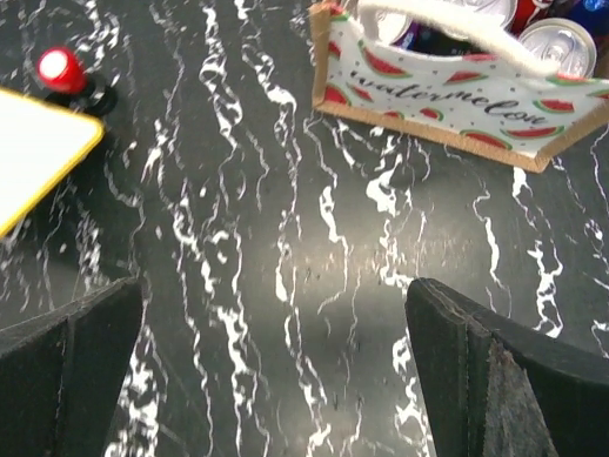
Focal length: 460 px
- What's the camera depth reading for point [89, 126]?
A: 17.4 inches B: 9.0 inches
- A: 17.4 inches
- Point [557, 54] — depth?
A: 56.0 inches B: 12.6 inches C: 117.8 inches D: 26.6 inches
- B: 12.6 inches
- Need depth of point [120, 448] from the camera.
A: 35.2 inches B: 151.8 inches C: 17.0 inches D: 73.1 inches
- C: 17.0 inches
